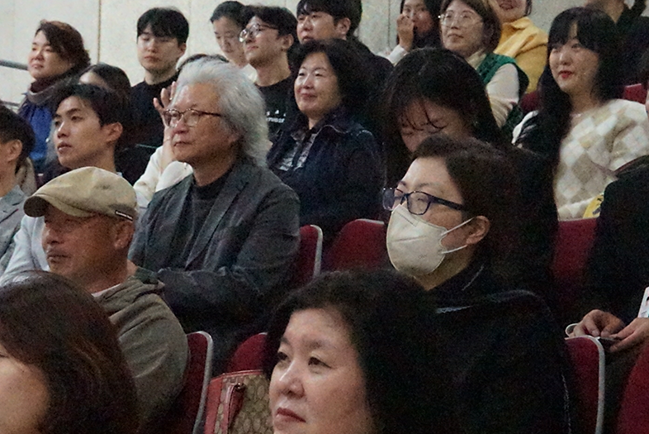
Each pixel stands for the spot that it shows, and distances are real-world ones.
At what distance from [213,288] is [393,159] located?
1.75ft

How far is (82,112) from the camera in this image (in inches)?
151

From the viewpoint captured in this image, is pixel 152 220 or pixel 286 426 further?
pixel 152 220

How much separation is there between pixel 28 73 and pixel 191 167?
5262 mm

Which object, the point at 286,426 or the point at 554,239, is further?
the point at 554,239

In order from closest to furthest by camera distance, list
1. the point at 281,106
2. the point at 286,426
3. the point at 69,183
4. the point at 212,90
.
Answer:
the point at 286,426 < the point at 69,183 < the point at 212,90 < the point at 281,106

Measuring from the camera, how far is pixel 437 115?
311cm

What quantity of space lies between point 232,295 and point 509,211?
3.10ft

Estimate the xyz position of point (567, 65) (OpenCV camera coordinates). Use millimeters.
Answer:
(711, -442, 3823)

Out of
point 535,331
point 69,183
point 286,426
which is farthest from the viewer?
point 69,183

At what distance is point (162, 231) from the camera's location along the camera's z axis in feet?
11.0

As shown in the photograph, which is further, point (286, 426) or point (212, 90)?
point (212, 90)

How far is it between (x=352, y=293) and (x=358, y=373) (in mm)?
100

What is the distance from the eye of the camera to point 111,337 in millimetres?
1952

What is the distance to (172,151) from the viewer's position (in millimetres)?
3750

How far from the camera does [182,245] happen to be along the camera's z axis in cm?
330

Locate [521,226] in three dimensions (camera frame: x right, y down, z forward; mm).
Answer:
(368, 17, 2443)

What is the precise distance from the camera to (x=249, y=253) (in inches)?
123

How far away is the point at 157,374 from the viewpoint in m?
2.41

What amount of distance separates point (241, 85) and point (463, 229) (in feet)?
4.27

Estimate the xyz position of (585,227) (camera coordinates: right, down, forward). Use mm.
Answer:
(645, 27, 3234)

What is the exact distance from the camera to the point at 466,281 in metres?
2.22

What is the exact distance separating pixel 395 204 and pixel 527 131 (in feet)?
5.64
